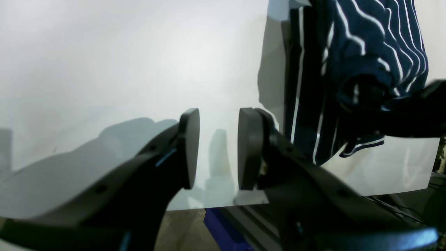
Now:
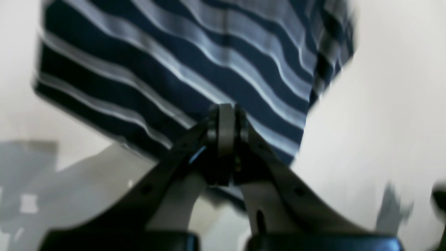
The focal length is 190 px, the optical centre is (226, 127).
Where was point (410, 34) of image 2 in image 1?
out of view
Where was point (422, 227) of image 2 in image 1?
[420, 150]
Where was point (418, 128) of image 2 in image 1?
[440, 50]
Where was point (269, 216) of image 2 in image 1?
on the gripper
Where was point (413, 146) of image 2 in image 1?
[432, 67]
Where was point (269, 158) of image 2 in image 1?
on the gripper
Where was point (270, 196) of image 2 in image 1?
on the gripper
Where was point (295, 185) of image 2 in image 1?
on the gripper
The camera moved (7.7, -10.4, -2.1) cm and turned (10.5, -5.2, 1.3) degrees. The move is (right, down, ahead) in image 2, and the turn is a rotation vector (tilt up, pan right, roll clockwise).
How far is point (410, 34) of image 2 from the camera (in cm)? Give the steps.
In image 1: out of view, so can't triangulate
Depth ≈ 34.5 cm
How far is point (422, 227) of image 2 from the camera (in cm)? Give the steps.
In image 1: (420, 150)
Lens distortion: too large to triangulate
Depth ≈ 42.7 cm
